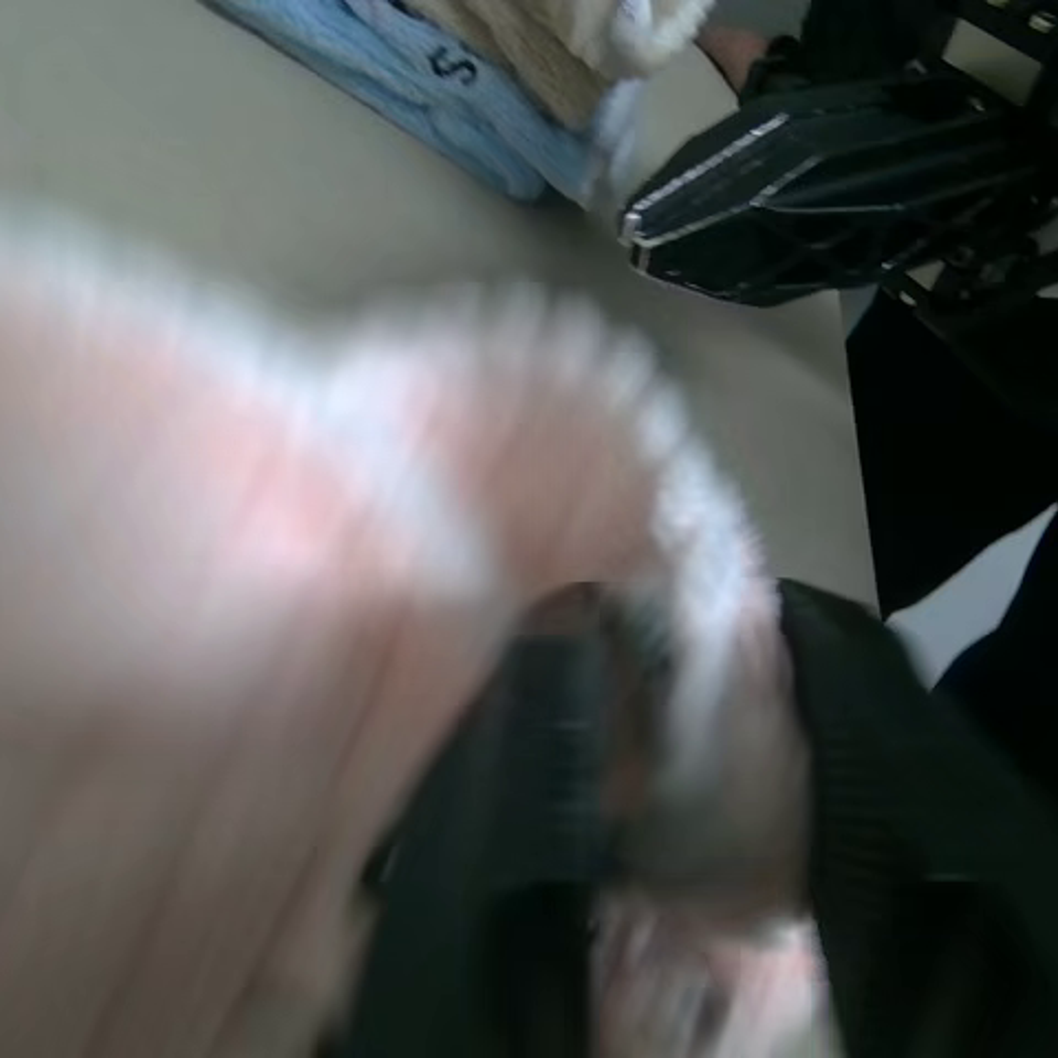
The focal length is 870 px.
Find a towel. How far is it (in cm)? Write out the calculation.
Location: (382, 54)
Endpoints: (261, 36), (627, 158)
Size in the image = sqrt((627 - 261)^2 + (158 - 36)^2) = 386 px
Actual size ≈ 12.1 cm
Depth = focal length * actual size / size in the image = 870 * 12.1 / 386 = 27.3 cm
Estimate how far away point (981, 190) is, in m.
0.145
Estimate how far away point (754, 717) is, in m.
0.079
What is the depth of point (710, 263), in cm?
12.8
